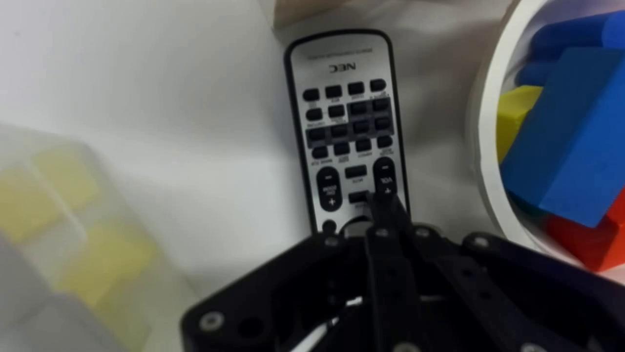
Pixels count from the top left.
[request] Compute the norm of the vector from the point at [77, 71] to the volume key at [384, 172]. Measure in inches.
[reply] 6 inches.
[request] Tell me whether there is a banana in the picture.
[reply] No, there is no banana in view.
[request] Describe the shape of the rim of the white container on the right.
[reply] Curved and rounded
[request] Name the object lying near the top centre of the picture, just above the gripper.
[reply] An NEC remote control
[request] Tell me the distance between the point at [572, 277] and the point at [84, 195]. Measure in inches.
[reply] 8 inches.
